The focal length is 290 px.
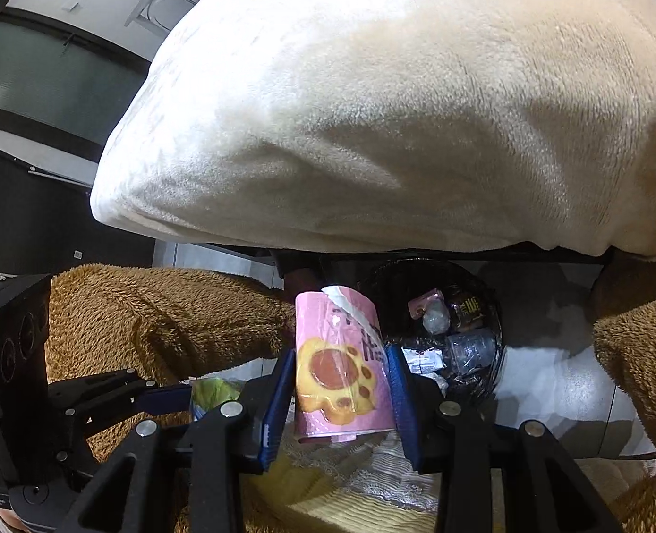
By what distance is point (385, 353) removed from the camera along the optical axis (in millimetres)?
115

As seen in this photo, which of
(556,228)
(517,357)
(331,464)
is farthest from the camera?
(517,357)

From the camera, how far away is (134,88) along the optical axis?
3.714 ft

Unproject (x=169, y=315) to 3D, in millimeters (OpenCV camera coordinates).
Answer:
(-186, 54, 300)

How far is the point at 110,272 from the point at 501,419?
632mm

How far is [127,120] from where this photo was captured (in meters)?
0.28

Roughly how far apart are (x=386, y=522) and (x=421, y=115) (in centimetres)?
29.0

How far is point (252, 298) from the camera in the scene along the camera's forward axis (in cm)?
41.1

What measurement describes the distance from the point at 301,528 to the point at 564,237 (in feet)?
0.95

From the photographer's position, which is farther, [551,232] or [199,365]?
[199,365]

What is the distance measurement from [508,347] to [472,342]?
7.8cm

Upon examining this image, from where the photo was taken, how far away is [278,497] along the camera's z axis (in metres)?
0.21

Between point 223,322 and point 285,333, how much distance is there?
0.11 metres

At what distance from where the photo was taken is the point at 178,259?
3.661 feet

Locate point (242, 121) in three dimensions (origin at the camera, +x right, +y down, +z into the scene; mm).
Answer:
(-42, -72, 127)

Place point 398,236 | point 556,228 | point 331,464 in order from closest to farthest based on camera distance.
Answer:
point 556,228 < point 398,236 < point 331,464

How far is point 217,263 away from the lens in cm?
92.5

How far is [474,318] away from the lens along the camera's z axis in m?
0.42

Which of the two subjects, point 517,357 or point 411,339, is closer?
point 517,357

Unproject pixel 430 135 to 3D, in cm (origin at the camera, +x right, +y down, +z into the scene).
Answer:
(3.8, -5.0, 9.7)

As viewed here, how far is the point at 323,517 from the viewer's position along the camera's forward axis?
0.19 m

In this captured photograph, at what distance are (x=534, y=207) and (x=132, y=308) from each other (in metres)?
0.36

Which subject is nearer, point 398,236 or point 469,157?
point 469,157
